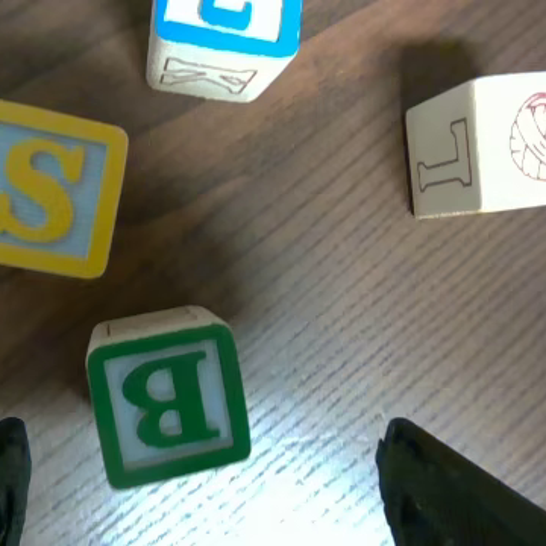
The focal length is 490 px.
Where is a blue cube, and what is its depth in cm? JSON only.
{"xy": [225, 37], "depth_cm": 9.6}
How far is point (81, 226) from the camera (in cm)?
9.2
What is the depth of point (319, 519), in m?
0.14
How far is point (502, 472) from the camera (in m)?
0.15
